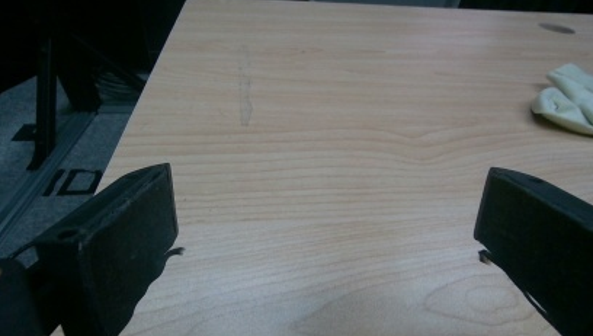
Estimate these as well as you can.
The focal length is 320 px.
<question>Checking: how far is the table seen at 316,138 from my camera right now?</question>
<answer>22.3 cm</answer>
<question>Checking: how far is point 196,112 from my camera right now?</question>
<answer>23.9 cm</answer>
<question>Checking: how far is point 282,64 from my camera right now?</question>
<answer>31.5 cm</answer>
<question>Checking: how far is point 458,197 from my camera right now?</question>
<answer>18.8 cm</answer>
